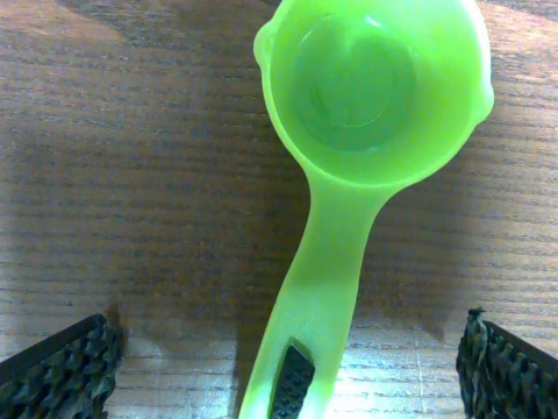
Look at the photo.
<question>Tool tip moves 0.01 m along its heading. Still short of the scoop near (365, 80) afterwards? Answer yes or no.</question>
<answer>Yes</answer>
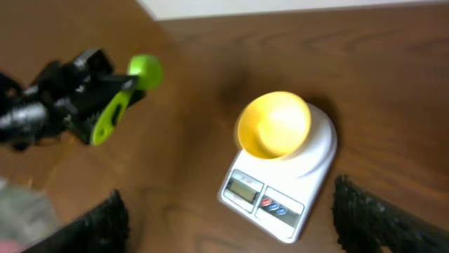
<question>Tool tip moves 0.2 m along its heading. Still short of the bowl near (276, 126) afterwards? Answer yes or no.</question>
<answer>Yes</answer>
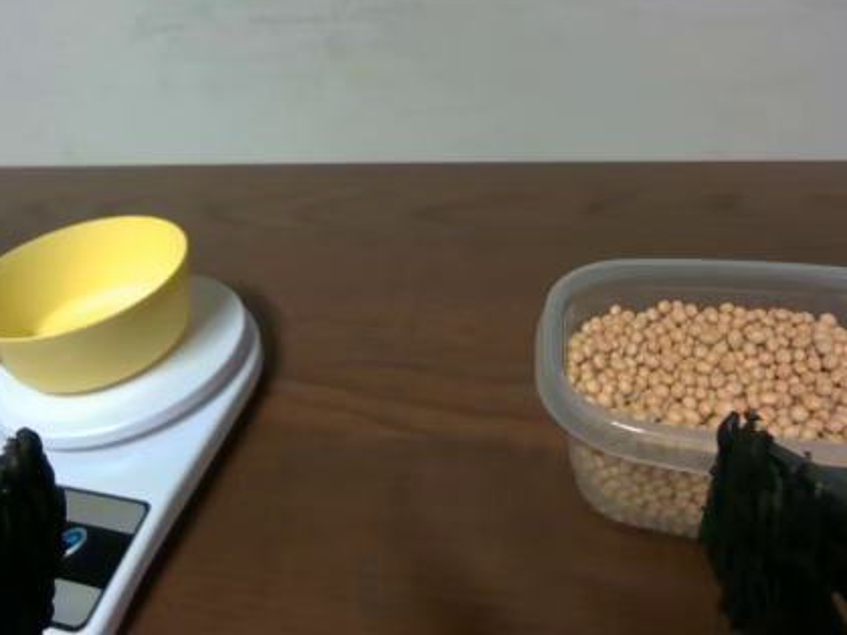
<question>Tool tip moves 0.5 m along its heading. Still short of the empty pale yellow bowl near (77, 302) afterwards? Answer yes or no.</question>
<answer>No</answer>
